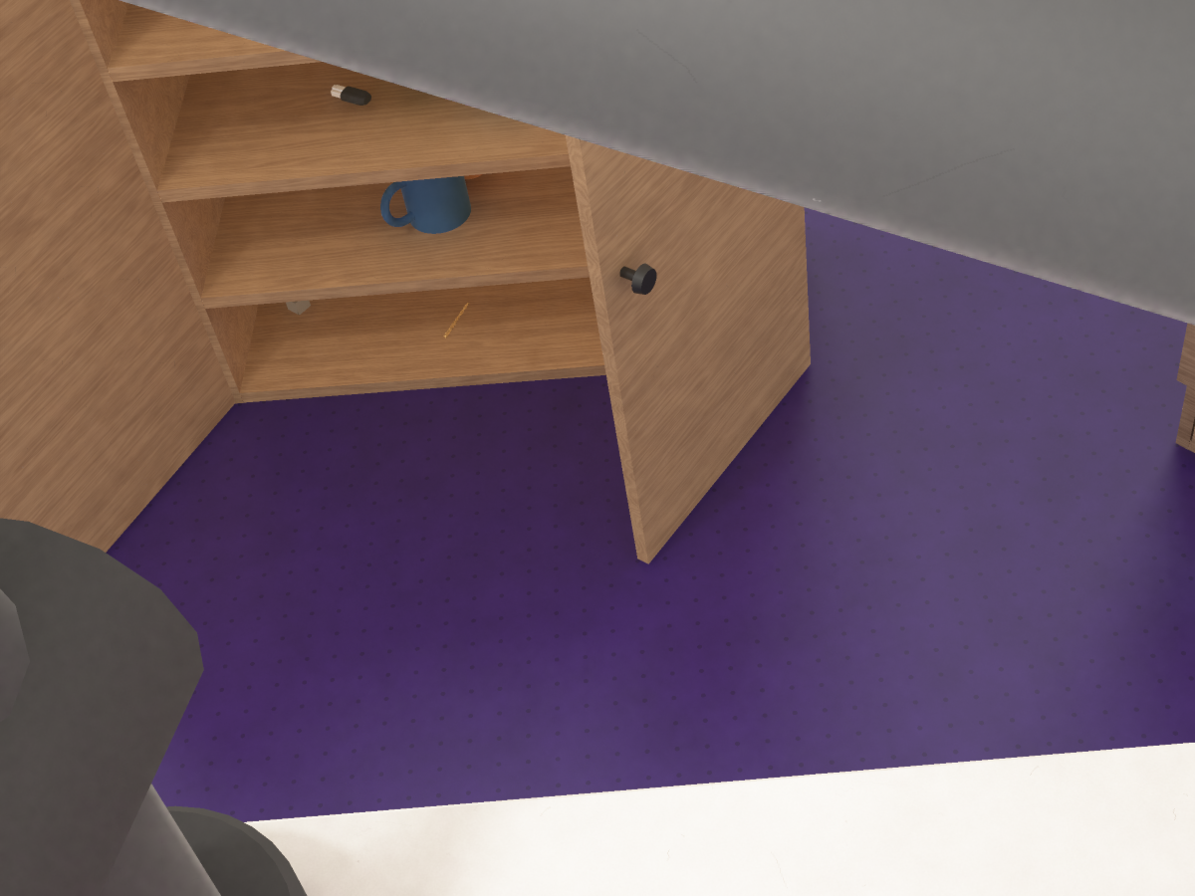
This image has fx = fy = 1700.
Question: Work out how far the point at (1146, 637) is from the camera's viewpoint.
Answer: 5.4 ft

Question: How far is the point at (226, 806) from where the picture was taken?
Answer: 5.4 ft

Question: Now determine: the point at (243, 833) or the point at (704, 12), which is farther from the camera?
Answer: The point at (243, 833)

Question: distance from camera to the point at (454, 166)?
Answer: 5.7 ft

